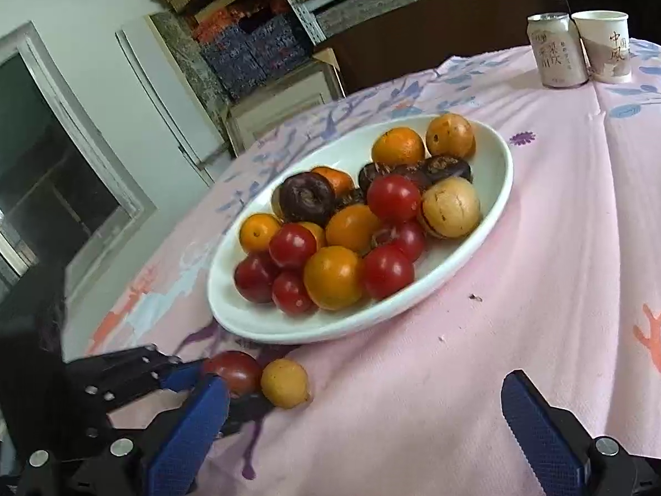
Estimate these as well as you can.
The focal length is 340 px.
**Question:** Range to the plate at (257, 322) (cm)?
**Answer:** 22.9 cm

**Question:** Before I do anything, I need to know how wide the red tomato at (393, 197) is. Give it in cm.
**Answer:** 3.1 cm

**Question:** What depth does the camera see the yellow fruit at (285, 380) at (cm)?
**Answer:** 17.5 cm

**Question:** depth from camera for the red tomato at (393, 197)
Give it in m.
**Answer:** 0.184 m

